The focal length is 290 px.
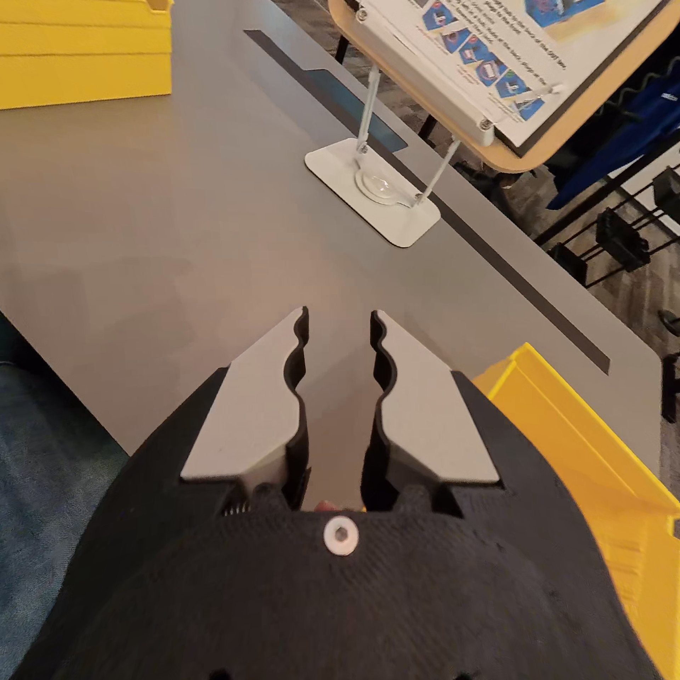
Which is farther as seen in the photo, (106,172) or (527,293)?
(527,293)

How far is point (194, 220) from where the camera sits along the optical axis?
1.118 feet

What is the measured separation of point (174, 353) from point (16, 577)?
0.187 m

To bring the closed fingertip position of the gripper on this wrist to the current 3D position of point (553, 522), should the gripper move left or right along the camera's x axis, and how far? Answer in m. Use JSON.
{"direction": "right", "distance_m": 0.041}

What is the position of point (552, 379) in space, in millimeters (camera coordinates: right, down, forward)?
(218, 40, 292)

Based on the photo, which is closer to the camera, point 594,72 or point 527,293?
point 594,72

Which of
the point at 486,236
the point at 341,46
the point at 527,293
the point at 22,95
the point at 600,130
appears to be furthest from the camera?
the point at 341,46

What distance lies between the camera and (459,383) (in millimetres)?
89

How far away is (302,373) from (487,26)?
1.493 ft

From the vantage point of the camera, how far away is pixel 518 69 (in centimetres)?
31.9

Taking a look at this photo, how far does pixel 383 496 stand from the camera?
0.264 m

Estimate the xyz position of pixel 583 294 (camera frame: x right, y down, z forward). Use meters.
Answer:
(0.510, -0.095, 0.598)

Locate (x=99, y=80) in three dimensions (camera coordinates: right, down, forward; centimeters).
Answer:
(-29.3, -31.7, 34.8)

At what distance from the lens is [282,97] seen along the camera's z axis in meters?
0.521

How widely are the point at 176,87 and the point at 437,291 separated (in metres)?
0.504

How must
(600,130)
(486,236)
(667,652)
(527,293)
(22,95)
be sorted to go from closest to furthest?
(667,652), (22,95), (527,293), (486,236), (600,130)

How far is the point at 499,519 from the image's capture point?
56mm

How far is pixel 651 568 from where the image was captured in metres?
0.248

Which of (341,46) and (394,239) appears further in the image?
(341,46)

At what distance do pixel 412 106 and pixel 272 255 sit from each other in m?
2.822

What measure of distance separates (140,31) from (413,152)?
0.478m

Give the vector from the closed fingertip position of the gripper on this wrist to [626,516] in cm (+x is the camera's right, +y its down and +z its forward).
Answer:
(29.4, 19.6, 14.1)

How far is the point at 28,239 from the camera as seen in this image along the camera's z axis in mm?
267

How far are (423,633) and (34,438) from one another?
1.122 ft

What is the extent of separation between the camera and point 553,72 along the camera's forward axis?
1.031ft

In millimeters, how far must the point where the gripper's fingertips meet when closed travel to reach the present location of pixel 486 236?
536

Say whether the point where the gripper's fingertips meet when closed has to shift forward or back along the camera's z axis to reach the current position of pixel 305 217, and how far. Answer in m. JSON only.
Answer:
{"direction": "forward", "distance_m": 0.256}
